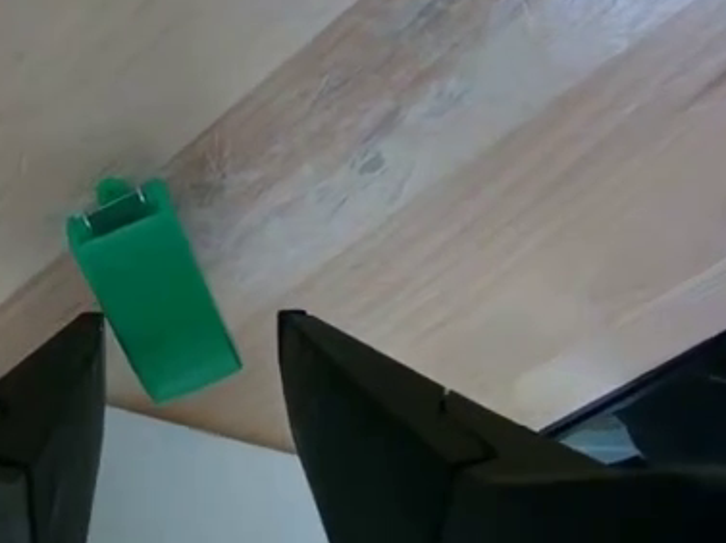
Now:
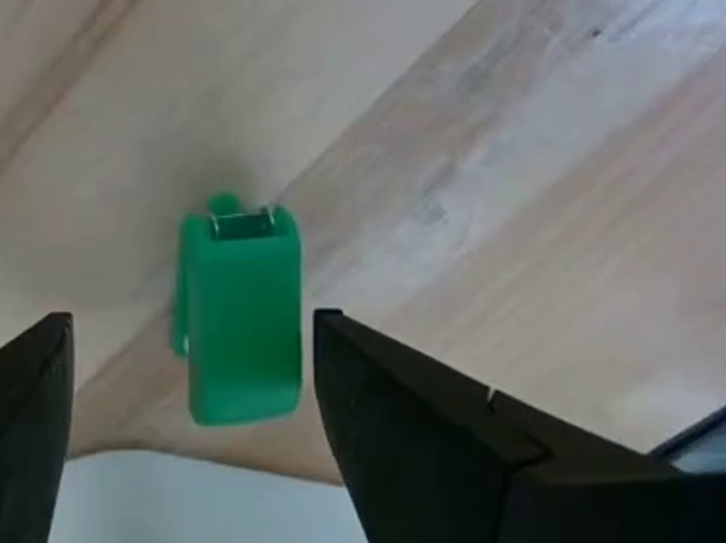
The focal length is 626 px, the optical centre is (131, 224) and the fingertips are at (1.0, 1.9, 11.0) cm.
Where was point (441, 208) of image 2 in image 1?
[381, 158]
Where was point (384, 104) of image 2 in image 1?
[335, 32]
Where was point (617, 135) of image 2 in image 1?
[563, 98]
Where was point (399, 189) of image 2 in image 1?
[340, 131]
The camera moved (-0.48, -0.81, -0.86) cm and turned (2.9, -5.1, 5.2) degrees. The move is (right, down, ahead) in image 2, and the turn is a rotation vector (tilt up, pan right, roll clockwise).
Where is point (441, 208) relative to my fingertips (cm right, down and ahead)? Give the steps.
Same point in image 1: (381, 158)
Lens distortion: small
Without the rotation = (381, 158) rotated by (-2.9, 5.1, -5.2) degrees = (441, 162)
Shift in y = 162 − 208 = -46 px
Pixels from centre = 162 − 224 = -62 px
Depth = (focal length × move down − pixels from centre × move ahead) / shift = (626 × (-0.81) − (-62) × (-0.86)) / (-46) = (-507.06 − 53.32) / (-46) = -560.38 / (-46) = 12.2 cm
Right of the camera = (x − centre x) × depth / focal length = (441 − 131) × 12.2 / 626 = 6.0 cm
Down from the camera = (y − centre y) × depth / focal length = (208 − 224) × 12.2 / 626 = -0.3 cm
Offset = (right, down, depth) − fingertips = (6.0, -0.3, 12.2) − (1.0, 1.9, 11.0) = (5.0, -2.2, 1.2) cm
Would closing now pinch that exact spot? no
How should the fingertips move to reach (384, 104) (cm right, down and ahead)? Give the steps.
Same point in image 1: (335, 32)
Lens distortion: small
Without the rotation = (335, 32) rotated by (-2.9, 5.1, -5.2) degrees = (378, 40)
Shift in y = 40 − 104 = -64 px
Pixels from centre = 40 − 224 = -184 px
Depth = (focal length × move down − pixels from centre × move ahead) / shift = (626 × (-0.81) − (-184) × (-0.86)) / (-64) = (-507.06 − 158.24) / (-64) = -665.3 / (-64) = 10.4 cm
Right of the camera = (x − centre x) × depth / focal length = (384 − 131) × 10.4 / 626 = 4.2 cm
Down from the camera = (y − centre y) × depth / focal length = (104 − 224) × 10.4 / 626 = -2.0 cm
Offset = (right, down, depth) − fingertips = (4.2, -2.0, 10.4) − (1.0, 1.9, 11.0) = (3.2, -3.9, -0.6) cm
Would closing now pinch that exact spot? no
